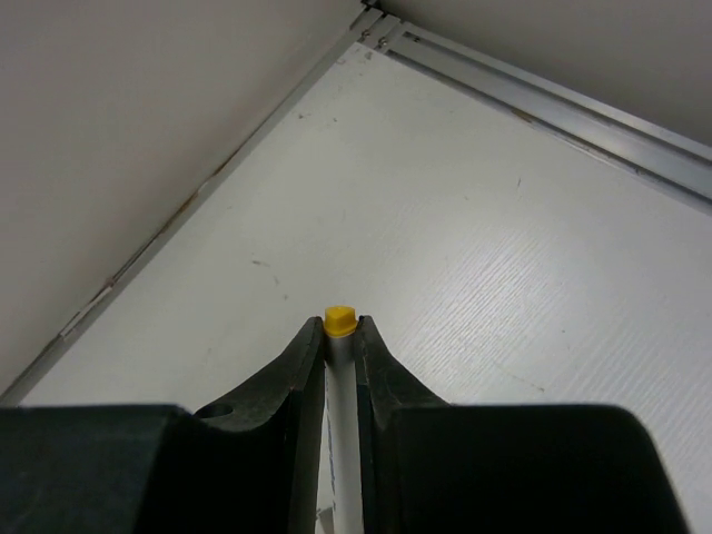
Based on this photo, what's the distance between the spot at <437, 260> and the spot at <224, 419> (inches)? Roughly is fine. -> 13 in
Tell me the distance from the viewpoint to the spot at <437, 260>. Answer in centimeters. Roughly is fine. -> 38 cm
